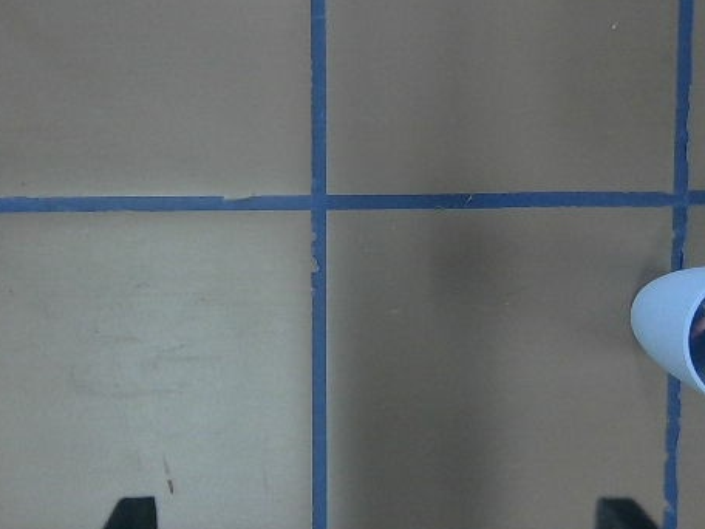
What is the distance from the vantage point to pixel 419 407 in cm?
48.9

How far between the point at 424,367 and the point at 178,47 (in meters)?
0.268

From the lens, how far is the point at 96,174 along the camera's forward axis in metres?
0.467

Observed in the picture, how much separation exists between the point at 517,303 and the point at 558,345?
40mm

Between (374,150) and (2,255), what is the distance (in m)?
0.259

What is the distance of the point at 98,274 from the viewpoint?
47.2 centimetres

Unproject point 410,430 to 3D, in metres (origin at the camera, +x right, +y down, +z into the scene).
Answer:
(0.039, 0.113, 0.490)

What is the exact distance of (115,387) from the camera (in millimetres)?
479

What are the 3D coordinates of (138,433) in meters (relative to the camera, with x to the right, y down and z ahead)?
(-0.146, 0.115, 0.483)

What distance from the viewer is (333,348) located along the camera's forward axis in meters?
0.483

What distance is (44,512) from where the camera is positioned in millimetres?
485

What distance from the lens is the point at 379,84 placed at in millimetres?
469

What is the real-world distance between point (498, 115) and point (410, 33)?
0.079m

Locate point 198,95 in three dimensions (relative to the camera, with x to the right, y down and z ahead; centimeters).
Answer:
(-10.1, -11.2, 46.5)

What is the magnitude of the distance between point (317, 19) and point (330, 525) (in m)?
0.340

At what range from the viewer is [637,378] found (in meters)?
0.494

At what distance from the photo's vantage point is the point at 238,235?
474 millimetres

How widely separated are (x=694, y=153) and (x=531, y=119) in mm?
111
